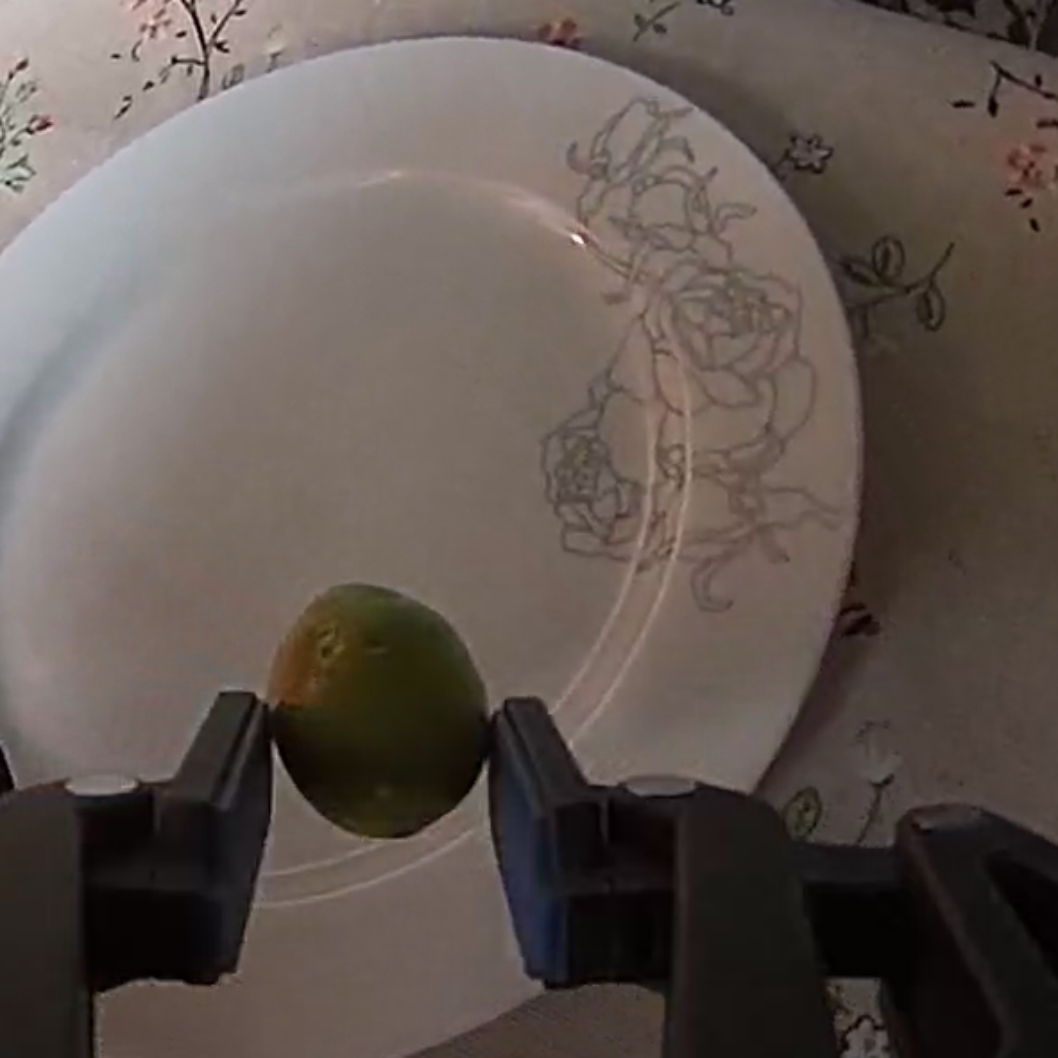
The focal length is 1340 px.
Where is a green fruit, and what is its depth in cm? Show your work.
Position in the image: (383, 708)
Opposite edges: (315, 599), (438, 819)
Apparent size = √((438 - 315)² + (819 - 599)²) = 252 px
True size ≈ 2.8 cm
Depth = focal length × true size / apparent size = 1340 × 2.8 / 252 = 14.9 cm
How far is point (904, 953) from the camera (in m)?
0.082
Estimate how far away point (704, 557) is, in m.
0.195
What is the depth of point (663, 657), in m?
0.190
